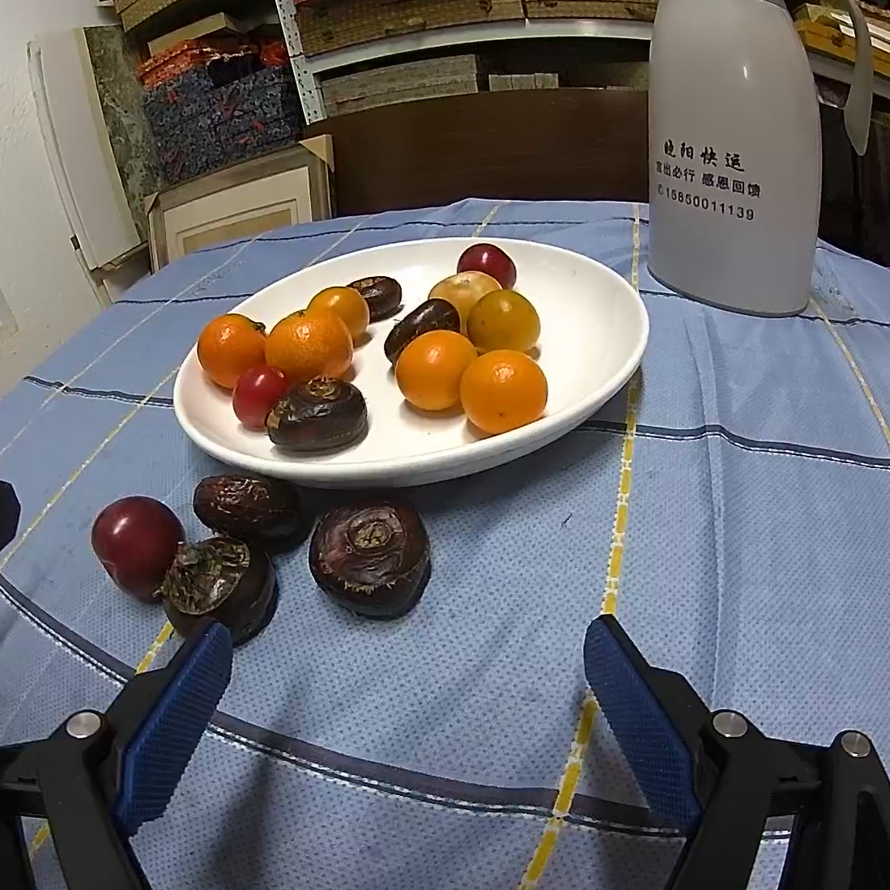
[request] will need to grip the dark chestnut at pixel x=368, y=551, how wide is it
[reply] My estimate is 4.1 centimeters.
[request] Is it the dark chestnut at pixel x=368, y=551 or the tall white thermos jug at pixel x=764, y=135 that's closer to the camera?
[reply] It looks like the dark chestnut is nearer.
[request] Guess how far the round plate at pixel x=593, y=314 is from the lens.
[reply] Looks like 25.7 centimeters.
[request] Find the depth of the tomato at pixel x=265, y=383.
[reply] The depth is 23.0 centimeters.
